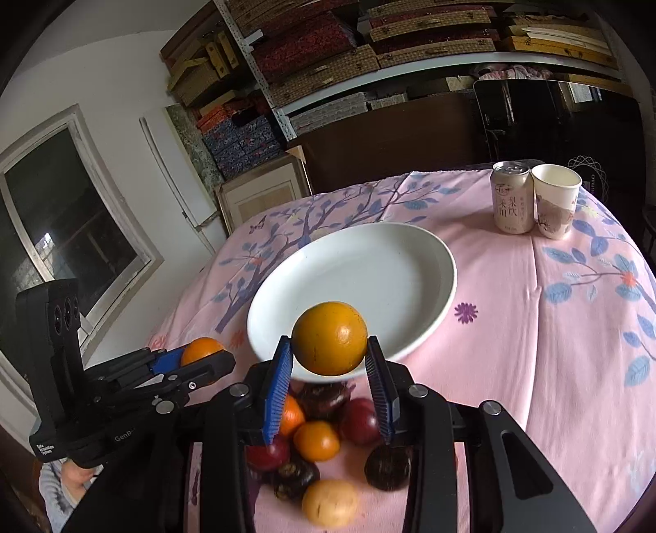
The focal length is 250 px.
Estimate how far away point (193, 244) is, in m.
1.36
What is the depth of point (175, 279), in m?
1.25
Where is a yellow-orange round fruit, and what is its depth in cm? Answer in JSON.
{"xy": [329, 338], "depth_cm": 11.5}
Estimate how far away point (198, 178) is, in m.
1.35
